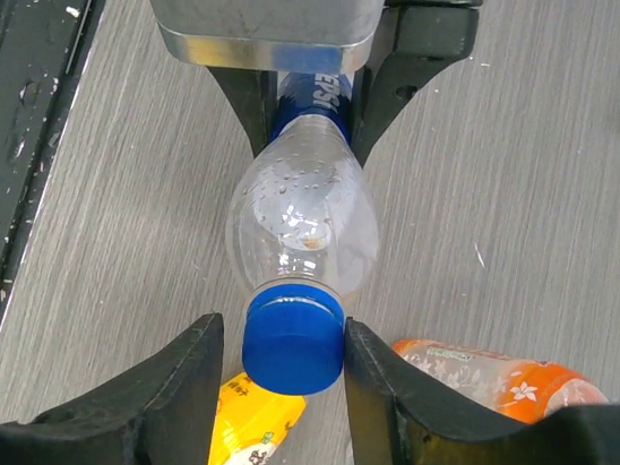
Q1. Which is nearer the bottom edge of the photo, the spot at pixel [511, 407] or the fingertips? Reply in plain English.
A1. The spot at pixel [511, 407] is nearer the bottom of the photo than the fingertips.

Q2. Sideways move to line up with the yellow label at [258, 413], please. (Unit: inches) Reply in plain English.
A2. I'd say 0.7 in to the left.

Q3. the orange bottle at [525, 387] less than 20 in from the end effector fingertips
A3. Yep.

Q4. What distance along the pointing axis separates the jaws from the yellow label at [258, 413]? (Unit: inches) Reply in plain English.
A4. About 2.2 in.

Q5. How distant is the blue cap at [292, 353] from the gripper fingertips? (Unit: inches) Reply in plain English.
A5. Looks like 0.5 in.

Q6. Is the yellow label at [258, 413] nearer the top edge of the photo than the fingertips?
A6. Nope.

